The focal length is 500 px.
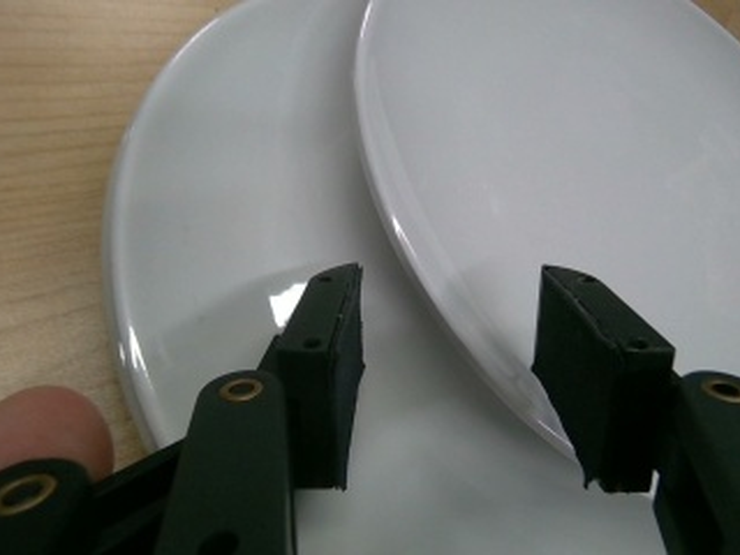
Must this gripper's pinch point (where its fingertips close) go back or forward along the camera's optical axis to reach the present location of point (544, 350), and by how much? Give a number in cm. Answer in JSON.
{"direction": "back", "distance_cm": 2.3}

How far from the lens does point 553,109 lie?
16.7 cm

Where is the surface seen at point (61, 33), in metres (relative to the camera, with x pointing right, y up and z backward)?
(-0.079, 0.063, -0.135)

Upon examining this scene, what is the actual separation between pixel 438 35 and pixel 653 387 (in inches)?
5.01

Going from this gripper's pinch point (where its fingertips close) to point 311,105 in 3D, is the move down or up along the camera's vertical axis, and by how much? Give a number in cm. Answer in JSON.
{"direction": "up", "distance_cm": 5.0}

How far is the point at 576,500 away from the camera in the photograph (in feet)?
0.308

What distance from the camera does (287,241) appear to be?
0.348 feet

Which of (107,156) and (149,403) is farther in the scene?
(107,156)

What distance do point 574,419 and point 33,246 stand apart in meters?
0.112

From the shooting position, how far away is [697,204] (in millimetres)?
173

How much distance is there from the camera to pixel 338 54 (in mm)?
138

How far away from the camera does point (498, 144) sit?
152 mm

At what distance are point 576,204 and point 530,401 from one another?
3.32 inches

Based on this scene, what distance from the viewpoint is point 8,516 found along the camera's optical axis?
0.052 metres

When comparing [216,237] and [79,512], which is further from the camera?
[216,237]

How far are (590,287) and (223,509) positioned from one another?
6.7 cm

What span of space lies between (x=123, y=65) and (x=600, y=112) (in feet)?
0.499

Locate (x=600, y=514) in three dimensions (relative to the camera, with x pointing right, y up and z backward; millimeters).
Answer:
(45, -46, -94)

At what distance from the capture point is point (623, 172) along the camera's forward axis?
17.0 cm

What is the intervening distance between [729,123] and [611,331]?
0.575ft

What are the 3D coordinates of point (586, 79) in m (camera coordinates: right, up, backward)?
(0.078, 0.072, -0.175)

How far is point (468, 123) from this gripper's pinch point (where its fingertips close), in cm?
6.4

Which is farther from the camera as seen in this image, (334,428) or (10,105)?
(10,105)

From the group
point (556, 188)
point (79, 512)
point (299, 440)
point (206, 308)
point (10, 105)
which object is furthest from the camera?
point (556, 188)

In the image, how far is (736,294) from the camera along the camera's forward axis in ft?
0.518

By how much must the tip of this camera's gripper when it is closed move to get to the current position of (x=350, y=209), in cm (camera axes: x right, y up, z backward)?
(-2.2, 2.3, -0.2)

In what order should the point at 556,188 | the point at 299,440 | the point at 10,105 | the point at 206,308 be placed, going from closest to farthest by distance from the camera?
the point at 299,440 < the point at 206,308 < the point at 10,105 < the point at 556,188
